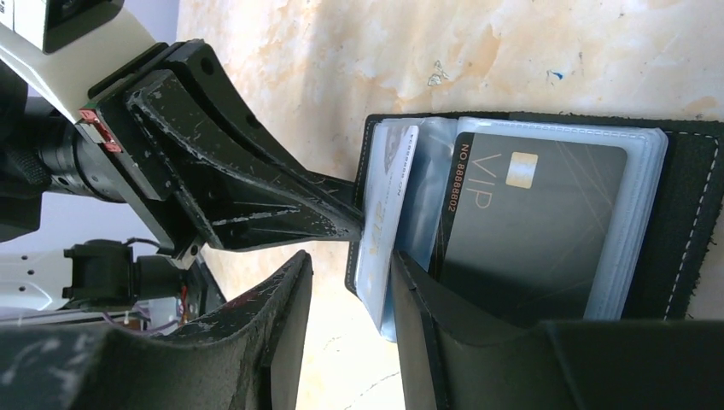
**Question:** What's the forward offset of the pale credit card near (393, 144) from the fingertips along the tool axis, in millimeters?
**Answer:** 49 mm ahead.

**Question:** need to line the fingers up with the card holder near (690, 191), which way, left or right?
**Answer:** Should be right.

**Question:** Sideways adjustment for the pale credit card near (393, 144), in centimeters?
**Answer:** I'd say 1.8 cm right.

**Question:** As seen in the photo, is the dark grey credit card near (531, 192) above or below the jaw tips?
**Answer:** The dark grey credit card near (531, 192) appears above the jaw tips in the photo.

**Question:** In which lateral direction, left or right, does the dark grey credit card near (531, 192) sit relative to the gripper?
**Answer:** Should be right.

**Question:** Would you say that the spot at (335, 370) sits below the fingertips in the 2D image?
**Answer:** Yes.

